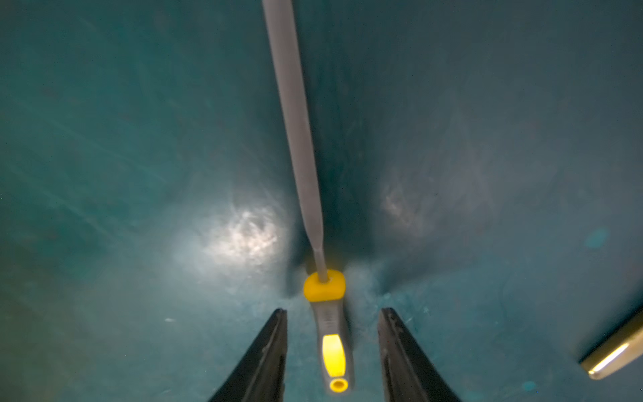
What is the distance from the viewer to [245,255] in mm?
97

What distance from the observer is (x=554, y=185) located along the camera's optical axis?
88 millimetres

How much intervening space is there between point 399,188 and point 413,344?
4.9 centimetres

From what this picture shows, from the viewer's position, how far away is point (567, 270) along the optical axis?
10.4 cm

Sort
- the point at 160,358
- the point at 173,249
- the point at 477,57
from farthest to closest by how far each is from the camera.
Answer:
1. the point at 160,358
2. the point at 173,249
3. the point at 477,57

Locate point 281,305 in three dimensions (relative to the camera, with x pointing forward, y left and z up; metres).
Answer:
(0.109, 0.019, -0.048)

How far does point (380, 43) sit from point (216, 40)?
0.164 feet

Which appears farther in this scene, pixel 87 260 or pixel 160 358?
pixel 160 358

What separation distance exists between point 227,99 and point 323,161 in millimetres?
37

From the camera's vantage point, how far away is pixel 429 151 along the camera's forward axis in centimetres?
8.2

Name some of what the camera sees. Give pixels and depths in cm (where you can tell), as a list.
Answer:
- yellow utensil (615, 359)
- mat (104, 175): 8.3 cm
- file (302, 156): 7.8 cm

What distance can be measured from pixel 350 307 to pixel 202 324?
0.245ft

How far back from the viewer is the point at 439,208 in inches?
3.57

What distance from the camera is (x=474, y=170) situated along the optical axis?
0.278ft

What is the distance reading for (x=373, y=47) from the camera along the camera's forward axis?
0.227ft

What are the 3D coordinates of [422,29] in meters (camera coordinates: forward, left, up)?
(0.068, -0.030, 0.048)

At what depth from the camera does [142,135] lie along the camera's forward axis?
0.078 m

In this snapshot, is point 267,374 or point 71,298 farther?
point 71,298
